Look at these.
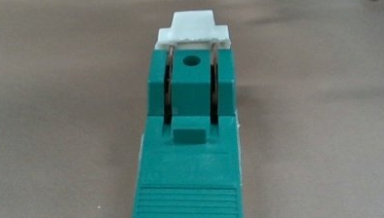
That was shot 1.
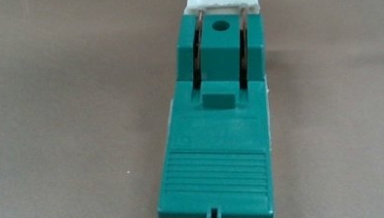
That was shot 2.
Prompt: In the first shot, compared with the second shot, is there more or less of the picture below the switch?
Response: Less.

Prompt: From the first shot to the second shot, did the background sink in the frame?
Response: No.

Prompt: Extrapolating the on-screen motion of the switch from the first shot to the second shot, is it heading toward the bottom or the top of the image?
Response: The top.

